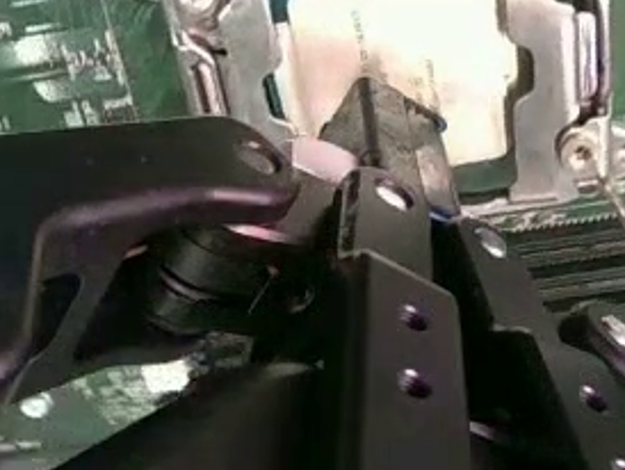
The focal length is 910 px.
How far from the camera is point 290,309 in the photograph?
0.114 metres

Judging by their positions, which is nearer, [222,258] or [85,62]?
[222,258]

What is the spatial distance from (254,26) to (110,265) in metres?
0.084

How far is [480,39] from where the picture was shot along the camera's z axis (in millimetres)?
169

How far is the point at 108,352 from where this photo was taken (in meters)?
0.104

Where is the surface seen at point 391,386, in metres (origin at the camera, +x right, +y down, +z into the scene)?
(0.007, 0.013, 0.082)

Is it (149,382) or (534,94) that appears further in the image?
(149,382)

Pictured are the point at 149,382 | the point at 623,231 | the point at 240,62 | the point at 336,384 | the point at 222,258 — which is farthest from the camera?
the point at 149,382

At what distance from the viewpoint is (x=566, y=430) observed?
0.292 ft

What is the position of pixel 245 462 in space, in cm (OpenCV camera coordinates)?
(-0.6, 1.9, 7.6)

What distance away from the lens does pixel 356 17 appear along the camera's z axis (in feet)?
0.547

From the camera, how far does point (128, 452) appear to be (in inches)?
2.84

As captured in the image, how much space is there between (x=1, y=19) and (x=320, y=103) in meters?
0.065

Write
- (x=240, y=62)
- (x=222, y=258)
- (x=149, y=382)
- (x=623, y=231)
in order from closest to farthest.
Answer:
1. (x=222, y=258)
2. (x=240, y=62)
3. (x=623, y=231)
4. (x=149, y=382)

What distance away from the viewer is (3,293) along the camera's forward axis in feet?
0.243

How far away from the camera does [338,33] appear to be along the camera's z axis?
0.554ft

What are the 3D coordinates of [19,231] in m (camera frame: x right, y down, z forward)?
(-0.026, 0.000, 0.081)

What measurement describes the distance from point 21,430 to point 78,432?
15mm

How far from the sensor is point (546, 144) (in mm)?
184

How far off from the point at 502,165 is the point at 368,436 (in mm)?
121

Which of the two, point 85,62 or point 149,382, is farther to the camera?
point 149,382

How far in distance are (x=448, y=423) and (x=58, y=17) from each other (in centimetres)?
12.9

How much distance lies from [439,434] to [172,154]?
1.82 inches
